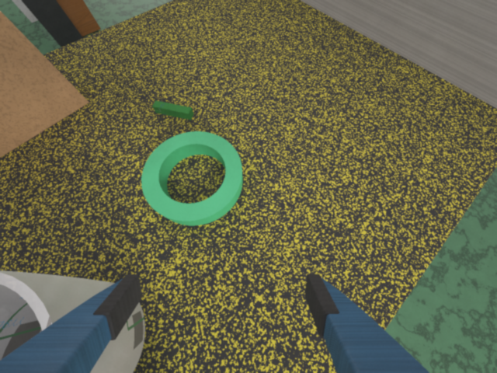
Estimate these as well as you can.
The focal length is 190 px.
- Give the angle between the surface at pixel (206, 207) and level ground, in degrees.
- 0°
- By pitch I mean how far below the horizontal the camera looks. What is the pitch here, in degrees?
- 67°
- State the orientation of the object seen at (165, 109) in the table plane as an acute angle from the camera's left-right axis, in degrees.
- 14°
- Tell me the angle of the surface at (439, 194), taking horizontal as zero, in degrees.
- 0°
